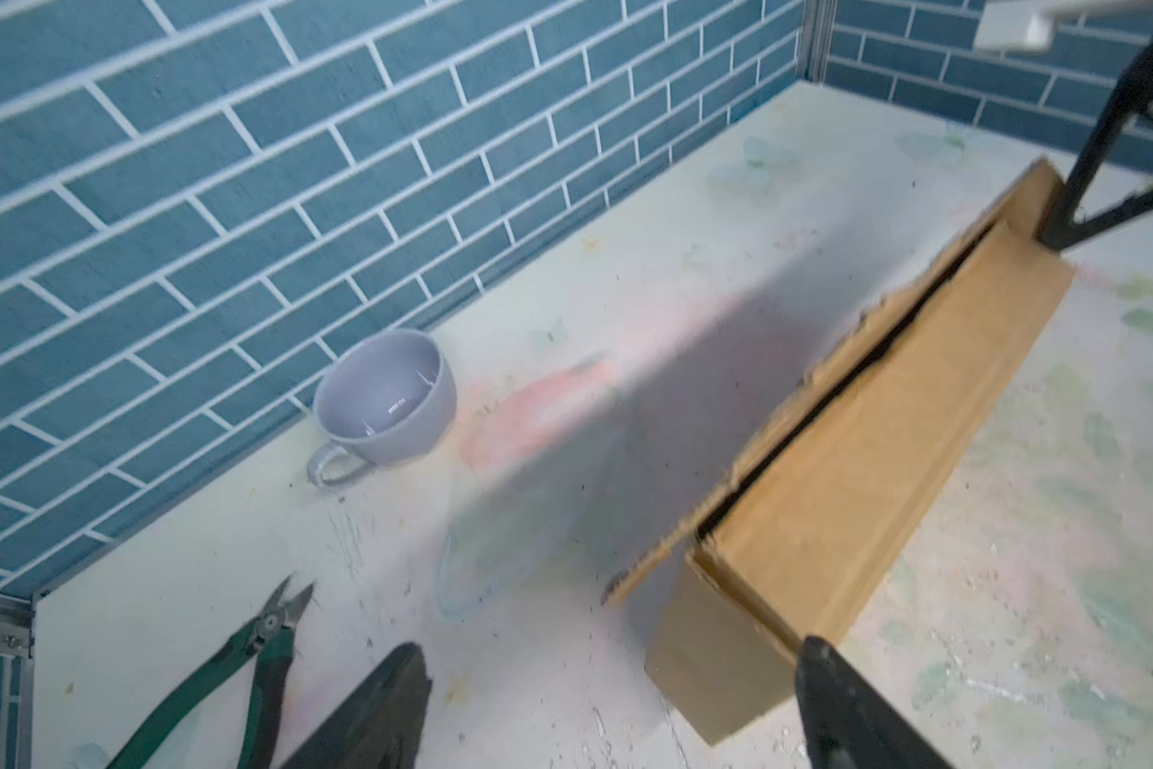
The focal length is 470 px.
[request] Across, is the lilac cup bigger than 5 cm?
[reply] yep
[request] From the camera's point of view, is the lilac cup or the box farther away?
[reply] the lilac cup
